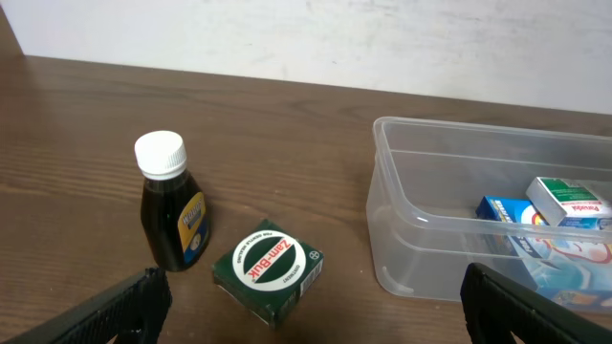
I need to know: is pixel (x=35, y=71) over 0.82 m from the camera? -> no
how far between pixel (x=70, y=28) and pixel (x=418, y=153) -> 0.630 m
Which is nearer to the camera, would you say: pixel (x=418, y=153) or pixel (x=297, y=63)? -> pixel (x=418, y=153)
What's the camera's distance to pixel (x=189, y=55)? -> 0.565 m
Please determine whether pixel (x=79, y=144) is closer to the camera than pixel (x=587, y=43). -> yes
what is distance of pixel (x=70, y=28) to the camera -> 0.546 m
